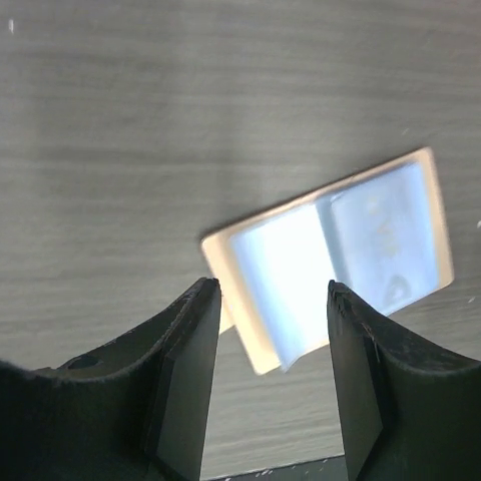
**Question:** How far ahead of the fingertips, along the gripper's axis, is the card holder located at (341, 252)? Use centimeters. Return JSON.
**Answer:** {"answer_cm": 7.4}

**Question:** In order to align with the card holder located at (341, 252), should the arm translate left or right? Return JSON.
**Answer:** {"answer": "right"}

